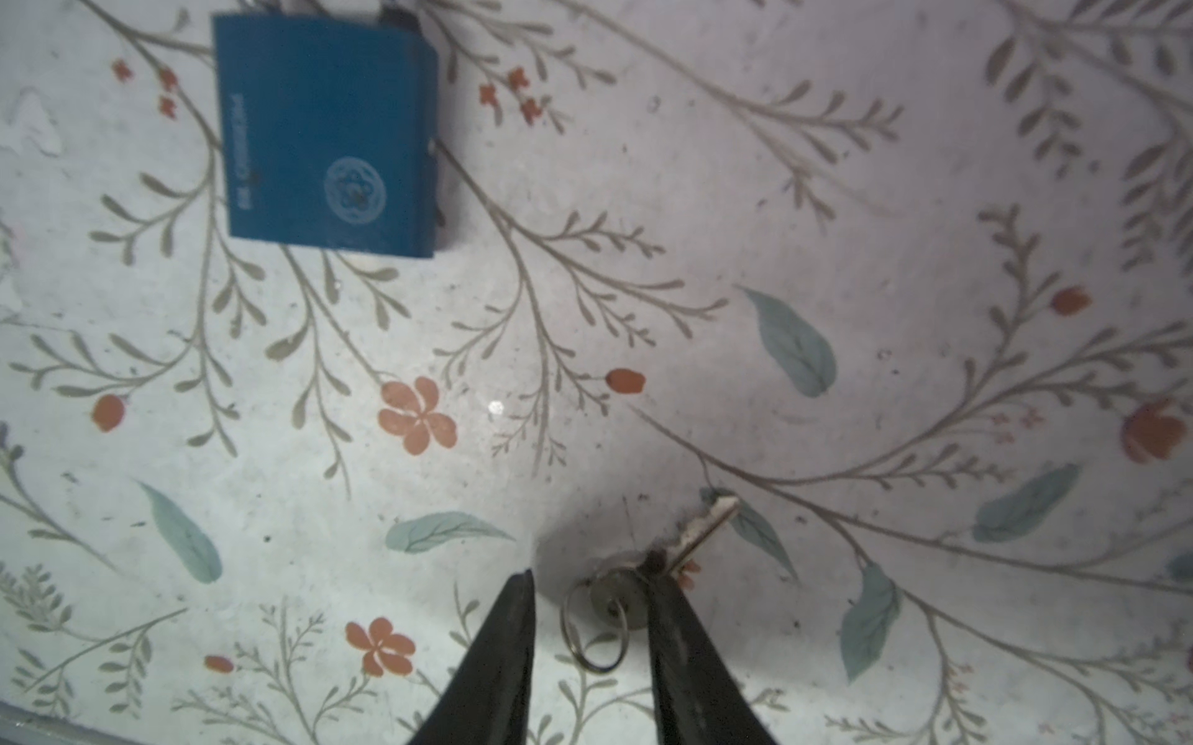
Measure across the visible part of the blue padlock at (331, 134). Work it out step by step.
Actual span: about 3.7 cm
Endpoints: (221, 133), (436, 135)
Span in pixels = sqrt((436 - 221)^2 + (135 - 133)^2) = 215 px
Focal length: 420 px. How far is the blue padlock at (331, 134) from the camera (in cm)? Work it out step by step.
Distance from the camera = focal length * actual span / span in pixels = 420 * 3.7 / 215 = 7.2 cm
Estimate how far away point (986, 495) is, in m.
0.090
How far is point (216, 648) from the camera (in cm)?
11.6
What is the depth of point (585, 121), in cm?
8.0
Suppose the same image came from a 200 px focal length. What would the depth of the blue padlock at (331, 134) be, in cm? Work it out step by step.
Distance from the camera = focal length * actual span / span in pixels = 200 * 3.7 / 215 = 3.4 cm
